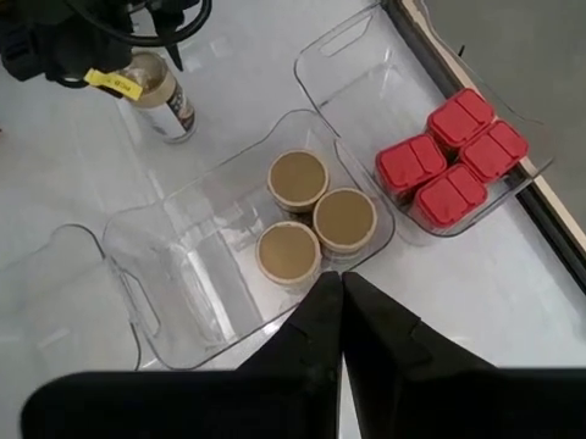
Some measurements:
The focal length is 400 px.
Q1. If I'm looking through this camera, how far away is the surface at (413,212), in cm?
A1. About 41.4 centimeters.

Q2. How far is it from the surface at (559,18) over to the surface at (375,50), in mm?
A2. About 1498 millimeters.

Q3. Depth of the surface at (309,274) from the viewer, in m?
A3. About 0.355 meters.

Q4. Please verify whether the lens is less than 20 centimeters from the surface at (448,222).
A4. No.

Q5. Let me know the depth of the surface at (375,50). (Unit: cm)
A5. About 54.2 centimeters.

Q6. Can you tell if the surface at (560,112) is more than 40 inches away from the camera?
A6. Yes.

